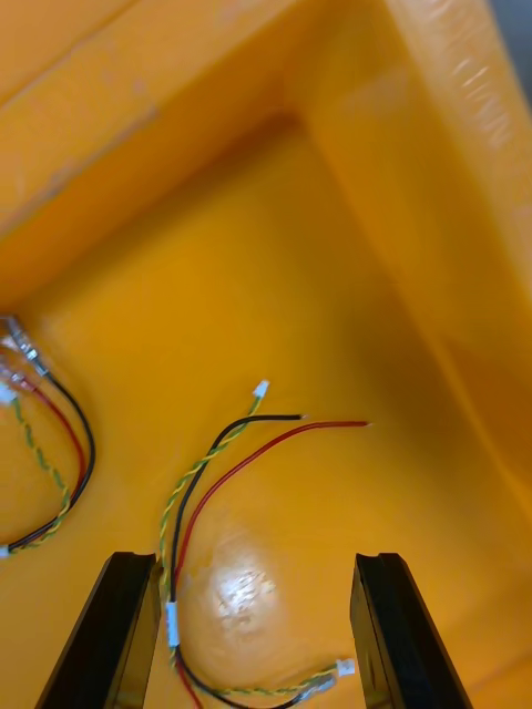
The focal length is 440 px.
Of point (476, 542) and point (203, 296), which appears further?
point (476, 542)

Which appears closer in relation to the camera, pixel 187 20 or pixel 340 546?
pixel 187 20

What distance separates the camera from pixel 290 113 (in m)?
0.138

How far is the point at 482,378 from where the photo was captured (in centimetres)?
14.5

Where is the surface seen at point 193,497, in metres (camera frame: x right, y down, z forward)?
(-0.025, 0.056, 0.171)

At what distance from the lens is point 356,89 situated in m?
0.103

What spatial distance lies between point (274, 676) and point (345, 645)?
0.036 m

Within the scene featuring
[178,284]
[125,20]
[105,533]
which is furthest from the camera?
[105,533]

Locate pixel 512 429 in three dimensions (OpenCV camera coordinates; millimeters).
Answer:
(89, 26, 151)

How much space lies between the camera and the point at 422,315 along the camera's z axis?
0.516 ft

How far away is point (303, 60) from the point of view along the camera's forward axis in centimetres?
10.5

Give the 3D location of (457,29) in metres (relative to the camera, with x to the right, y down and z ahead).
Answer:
(0.037, -0.060, 0.079)

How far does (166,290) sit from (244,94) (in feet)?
0.222

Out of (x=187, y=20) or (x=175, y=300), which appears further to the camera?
(x=175, y=300)

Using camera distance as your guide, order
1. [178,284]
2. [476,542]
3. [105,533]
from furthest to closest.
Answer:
[476,542]
[105,533]
[178,284]

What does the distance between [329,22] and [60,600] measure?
0.212m

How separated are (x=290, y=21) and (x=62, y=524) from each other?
0.572 feet

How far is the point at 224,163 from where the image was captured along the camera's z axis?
0.142m

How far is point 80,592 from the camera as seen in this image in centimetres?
17.6

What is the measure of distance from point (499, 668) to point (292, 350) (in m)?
0.194

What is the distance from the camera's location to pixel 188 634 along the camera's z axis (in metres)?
0.188

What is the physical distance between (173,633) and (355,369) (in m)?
0.134

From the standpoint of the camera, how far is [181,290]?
15.1 cm
